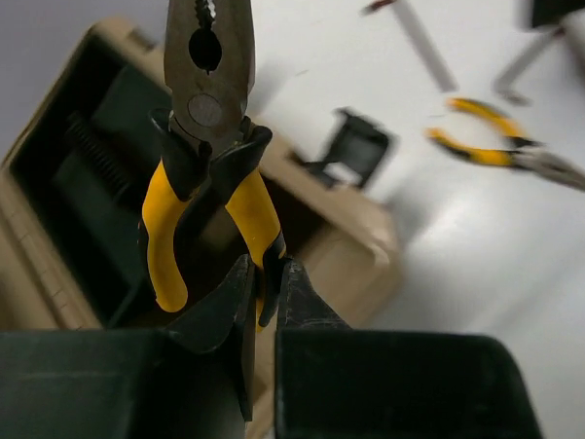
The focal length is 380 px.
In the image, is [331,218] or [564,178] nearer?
[331,218]

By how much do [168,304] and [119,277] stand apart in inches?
10.05

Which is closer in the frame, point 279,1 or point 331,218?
point 331,218

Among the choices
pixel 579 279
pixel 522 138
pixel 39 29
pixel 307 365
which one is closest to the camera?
pixel 307 365

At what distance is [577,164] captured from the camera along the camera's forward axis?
1.184 ft

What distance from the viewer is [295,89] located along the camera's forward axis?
1.682 feet

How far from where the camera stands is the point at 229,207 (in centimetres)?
11.5

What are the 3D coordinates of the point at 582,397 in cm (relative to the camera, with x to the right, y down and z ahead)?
(24.6, 15.1, 32.4)

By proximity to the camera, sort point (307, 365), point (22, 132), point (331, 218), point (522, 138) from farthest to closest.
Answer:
point (22, 132)
point (522, 138)
point (331, 218)
point (307, 365)

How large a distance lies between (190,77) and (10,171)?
0.481 meters

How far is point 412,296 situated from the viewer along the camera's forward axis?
396 mm

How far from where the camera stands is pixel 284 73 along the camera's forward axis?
525 mm

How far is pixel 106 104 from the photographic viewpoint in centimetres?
46.3

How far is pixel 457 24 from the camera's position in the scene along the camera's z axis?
1.439 feet

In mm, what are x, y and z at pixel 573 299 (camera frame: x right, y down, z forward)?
(251, 71, 340)

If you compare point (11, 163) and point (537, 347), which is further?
point (11, 163)

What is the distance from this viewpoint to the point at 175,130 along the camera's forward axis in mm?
102

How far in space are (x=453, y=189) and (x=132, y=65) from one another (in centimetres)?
38.2

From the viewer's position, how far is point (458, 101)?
0.415 m

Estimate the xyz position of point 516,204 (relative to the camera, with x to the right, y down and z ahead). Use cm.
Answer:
(21.9, -1.4, 37.5)

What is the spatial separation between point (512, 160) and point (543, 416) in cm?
23.6

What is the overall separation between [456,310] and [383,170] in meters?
0.167

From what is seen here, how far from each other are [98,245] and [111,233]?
2.4cm
